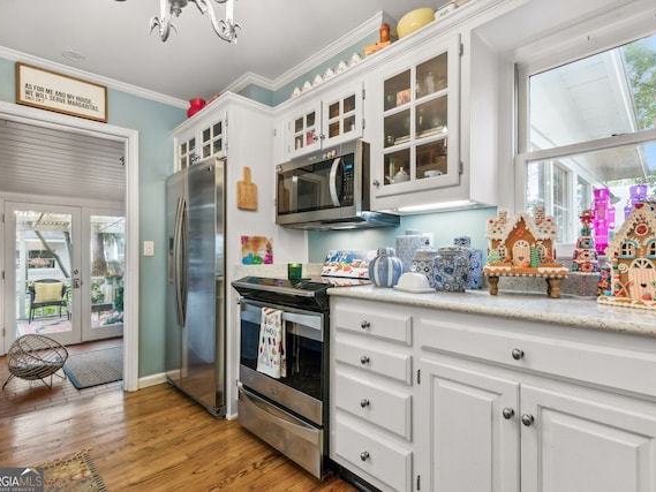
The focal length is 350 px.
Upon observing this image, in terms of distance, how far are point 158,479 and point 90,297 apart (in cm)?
402

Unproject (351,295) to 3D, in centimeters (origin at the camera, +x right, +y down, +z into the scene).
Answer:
(11, 23, 160)

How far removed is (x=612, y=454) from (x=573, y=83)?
1.58m

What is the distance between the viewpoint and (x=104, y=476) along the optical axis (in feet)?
5.93

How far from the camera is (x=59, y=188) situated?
447 cm

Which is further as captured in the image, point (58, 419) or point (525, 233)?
point (58, 419)

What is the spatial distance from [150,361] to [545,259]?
3159 mm

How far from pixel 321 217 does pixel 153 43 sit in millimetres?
1668

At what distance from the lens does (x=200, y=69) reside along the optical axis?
275 centimetres

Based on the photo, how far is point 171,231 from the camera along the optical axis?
9.95 ft

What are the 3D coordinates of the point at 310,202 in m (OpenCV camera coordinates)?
(-0.11, -0.29, 2.31)

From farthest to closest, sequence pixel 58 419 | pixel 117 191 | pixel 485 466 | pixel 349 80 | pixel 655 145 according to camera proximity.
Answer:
pixel 117 191 > pixel 58 419 > pixel 349 80 > pixel 655 145 > pixel 485 466

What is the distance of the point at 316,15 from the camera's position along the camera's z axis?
2.12 meters

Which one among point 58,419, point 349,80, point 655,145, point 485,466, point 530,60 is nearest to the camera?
point 485,466

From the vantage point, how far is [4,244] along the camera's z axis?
14.3ft

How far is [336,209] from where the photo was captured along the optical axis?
6.87 ft

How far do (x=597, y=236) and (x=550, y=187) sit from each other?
334mm

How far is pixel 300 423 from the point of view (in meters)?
1.81

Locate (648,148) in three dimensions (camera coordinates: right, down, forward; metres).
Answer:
(1.33, -0.41, 1.39)

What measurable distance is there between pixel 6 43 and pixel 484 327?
3.45m

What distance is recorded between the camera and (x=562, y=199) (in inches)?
65.0

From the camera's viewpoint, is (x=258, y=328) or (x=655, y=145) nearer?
(x=655, y=145)
